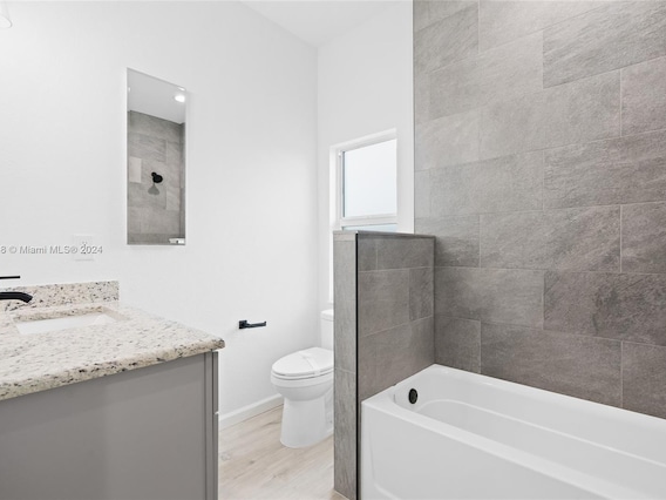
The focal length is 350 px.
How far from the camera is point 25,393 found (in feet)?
2.11

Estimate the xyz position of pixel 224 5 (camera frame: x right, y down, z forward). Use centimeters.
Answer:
(-73, -163, 232)

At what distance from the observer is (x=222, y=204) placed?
2315 millimetres

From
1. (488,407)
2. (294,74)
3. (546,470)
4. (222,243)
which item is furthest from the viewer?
(294,74)

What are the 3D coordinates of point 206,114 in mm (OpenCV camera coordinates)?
(-812, -870, 2232)

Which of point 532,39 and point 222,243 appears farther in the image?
point 222,243

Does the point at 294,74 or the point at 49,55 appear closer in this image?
the point at 49,55

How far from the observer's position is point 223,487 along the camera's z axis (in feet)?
5.69

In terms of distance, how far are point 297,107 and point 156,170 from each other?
129 cm

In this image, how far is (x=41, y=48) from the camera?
161cm

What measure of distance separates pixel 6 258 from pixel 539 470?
225 centimetres

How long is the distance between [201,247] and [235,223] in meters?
0.30

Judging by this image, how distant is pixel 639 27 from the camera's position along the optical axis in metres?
1.55

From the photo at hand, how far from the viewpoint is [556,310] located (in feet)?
5.79

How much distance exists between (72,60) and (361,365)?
2.06m

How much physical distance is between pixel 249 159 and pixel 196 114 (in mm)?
444

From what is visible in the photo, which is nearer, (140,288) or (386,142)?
(140,288)

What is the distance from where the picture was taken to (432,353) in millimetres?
2175

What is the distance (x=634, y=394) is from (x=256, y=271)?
2176 millimetres

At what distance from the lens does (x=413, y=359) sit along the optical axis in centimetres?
201

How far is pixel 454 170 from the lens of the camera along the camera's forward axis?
2103 mm

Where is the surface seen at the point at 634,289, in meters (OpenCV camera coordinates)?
(1.33, 0.17, 1.56)

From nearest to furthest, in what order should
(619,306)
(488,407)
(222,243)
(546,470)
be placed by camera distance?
(546,470) < (619,306) < (488,407) < (222,243)
